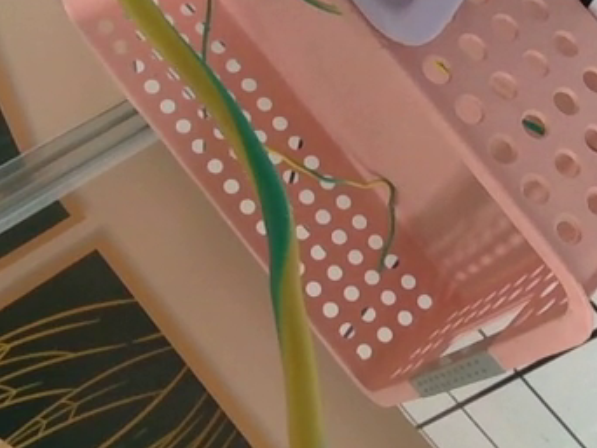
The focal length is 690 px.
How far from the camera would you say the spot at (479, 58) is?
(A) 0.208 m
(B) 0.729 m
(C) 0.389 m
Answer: (A) 0.208 m
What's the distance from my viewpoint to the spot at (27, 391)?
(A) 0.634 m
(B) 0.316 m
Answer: (A) 0.634 m
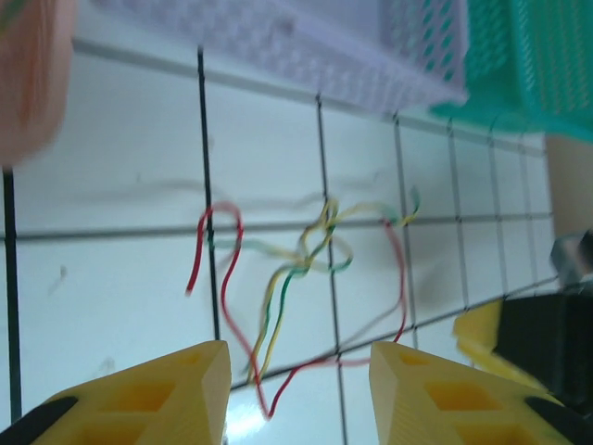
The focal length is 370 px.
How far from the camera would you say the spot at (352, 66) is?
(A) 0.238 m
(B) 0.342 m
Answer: (A) 0.238 m
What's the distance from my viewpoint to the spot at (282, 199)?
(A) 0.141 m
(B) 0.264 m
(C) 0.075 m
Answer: (B) 0.264 m
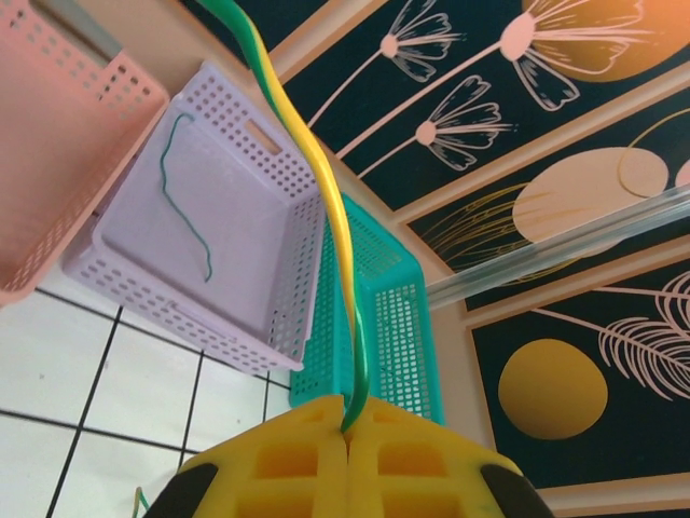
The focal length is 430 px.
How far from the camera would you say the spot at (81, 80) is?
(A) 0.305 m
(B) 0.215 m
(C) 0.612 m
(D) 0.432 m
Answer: (D) 0.432 m
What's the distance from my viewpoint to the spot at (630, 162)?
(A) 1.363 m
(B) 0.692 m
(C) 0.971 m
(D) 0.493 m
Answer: (B) 0.692 m
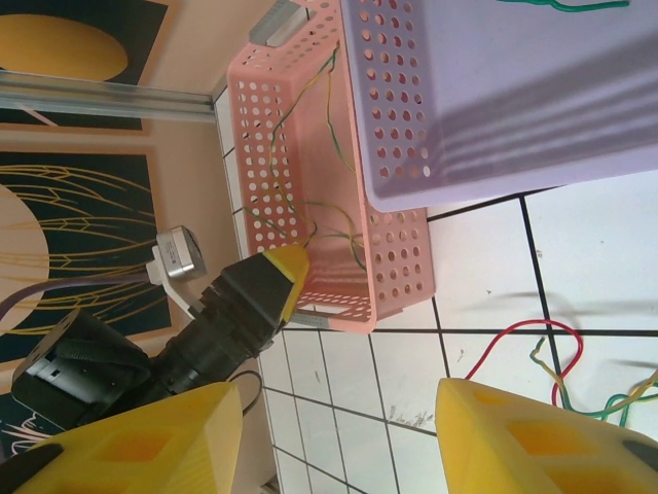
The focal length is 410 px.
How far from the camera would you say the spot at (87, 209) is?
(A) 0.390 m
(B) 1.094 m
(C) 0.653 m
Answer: (C) 0.653 m
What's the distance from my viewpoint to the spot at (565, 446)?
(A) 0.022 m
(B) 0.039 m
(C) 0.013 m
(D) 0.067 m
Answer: (D) 0.067 m
